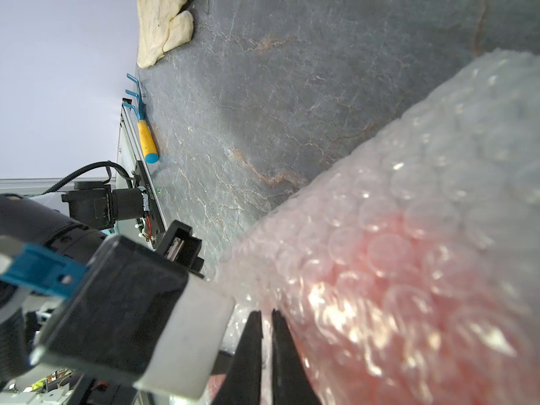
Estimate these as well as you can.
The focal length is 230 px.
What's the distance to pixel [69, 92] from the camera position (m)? Estimated at 0.539m.
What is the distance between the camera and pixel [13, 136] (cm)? 55.9cm or so.
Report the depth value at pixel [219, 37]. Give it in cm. Pixel [219, 37] sits about 24.8cm away.
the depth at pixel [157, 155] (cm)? Looks like 42.7cm.
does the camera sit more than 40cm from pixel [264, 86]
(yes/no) no
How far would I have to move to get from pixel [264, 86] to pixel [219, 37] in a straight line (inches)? The distance is about 3.9in.
